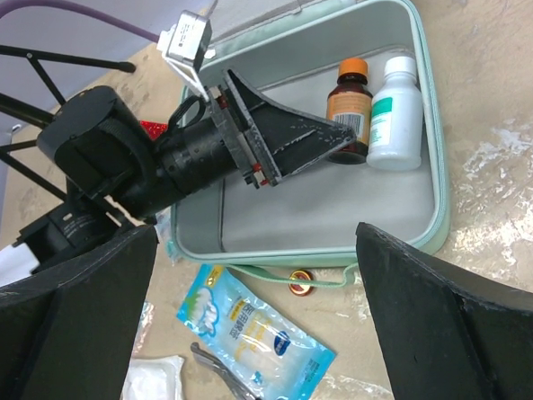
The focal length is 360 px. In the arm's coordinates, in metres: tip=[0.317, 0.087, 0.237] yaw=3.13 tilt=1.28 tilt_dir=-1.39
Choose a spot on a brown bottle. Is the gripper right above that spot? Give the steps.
Brown bottle: pixel (350, 98)
Going straight down, the gripper lands at: (385, 276)
Offset right in the picture ≈ 0.001 m
Offset up in the picture ≈ 0.158 m
Picture right, in the arm's axes = (cos(yaw), sin(yaw)) = (cos(3.13), sin(3.13)) = (-1.000, 0.012)
Picture up, in the arm's axes = (-sin(yaw), cos(yaw)) = (-0.012, -1.000)
Move = offset right × picture right + offset up × picture up = 0.001 × (-1.000, 0.012) + 0.158 × (-0.012, -1.000) = (-0.003, -0.158) m
Goal = tip + move = (0.317, 0.087) + (-0.003, -0.158) = (0.314, -0.071) m
Distance to move = √((-0.003)² + (-0.158)²) = 0.158 m
Lined up (within 0.02 m)? 0.158 ≥ 0.02, so no
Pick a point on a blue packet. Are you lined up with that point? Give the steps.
Blue packet: pixel (280, 363)
Going straight down, the gripper lands at: (385, 276)
Offset right in the picture ≈ -0.107 m
Offset up in the picture ≈ -0.077 m
Picture right, in the arm's axes = (cos(yaw), sin(yaw)) = (cos(3.13), sin(3.13)) = (-1.000, 0.012)
Picture up, in the arm's axes = (-sin(yaw), cos(yaw)) = (-0.012, -1.000)
Move = offset right × picture right + offset up × picture up = -0.107 × (-1.000, 0.012) + (-0.077) × (-0.012, -1.000) = (0.108, 0.076) m
Goal = tip + move = (0.317, 0.087) + (0.108, 0.076) = (0.425, 0.163) m
Distance to move = √(0.108² + 0.076²) = 0.132 m
Lined up (within 0.02 m)? 0.132 ≥ 0.02, so no
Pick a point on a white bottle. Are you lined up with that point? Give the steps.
White bottle: pixel (396, 105)
Going straight down, the gripper lands at: (385, 276)
Offset right in the picture ≈ 0.039 m
Offset up in the picture ≈ 0.136 m
Picture right, in the arm's axes = (cos(yaw), sin(yaw)) = (cos(3.13), sin(3.13)) = (-1.000, 0.012)
Picture up, in the arm's axes = (-sin(yaw), cos(yaw)) = (-0.012, -1.000)
Move = offset right × picture right + offset up × picture up = 0.039 × (-1.000, 0.012) + 0.136 × (-0.012, -1.000) = (-0.041, -0.136) m
Goal = tip + move = (0.317, 0.087) + (-0.041, -0.136) = (0.276, -0.049) m
Distance to move = √((-0.041)² + (-0.136)²) = 0.142 m
Lined up (within 0.02 m)? 0.142 ≥ 0.02, so no
